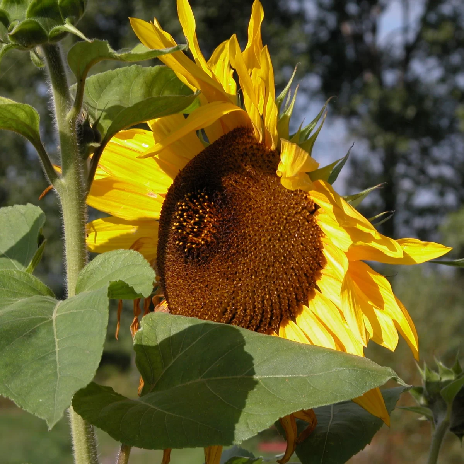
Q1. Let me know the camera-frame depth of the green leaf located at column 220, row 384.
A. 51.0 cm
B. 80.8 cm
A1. A. 51.0 cm

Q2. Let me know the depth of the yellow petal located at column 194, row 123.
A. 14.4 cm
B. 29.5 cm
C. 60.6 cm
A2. C. 60.6 cm

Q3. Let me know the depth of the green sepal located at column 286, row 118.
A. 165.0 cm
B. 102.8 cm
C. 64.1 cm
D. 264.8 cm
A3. C. 64.1 cm

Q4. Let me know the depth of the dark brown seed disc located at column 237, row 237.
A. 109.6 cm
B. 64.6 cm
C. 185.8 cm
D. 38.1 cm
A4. B. 64.6 cm

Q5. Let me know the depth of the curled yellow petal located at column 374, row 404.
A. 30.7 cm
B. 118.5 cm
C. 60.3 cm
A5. C. 60.3 cm

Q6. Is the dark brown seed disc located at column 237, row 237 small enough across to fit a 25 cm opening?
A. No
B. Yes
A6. B. Yes

